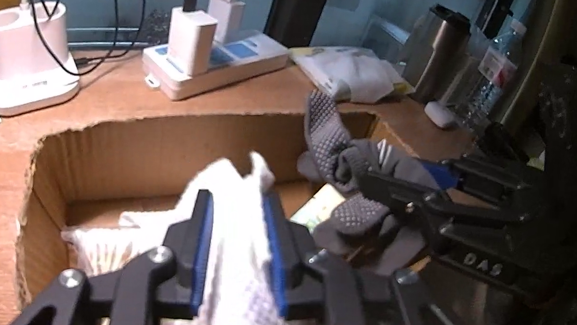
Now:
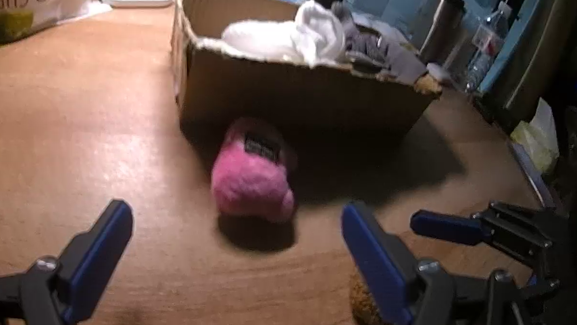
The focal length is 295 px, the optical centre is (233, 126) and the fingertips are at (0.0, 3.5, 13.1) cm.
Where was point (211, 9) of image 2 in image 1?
[101, 156]
